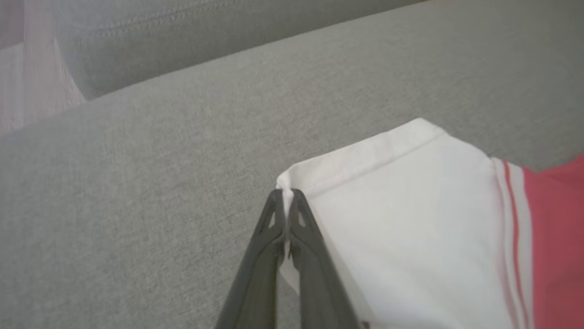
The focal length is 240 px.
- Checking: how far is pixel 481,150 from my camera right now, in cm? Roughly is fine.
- 15 cm
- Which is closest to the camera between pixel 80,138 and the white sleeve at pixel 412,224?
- the white sleeve at pixel 412,224
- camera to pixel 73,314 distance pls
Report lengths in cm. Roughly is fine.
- 10 cm
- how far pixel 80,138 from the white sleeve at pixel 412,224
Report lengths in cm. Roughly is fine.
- 21 cm
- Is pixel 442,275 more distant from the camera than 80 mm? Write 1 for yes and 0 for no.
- 1
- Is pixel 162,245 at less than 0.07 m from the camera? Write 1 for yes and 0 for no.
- 0
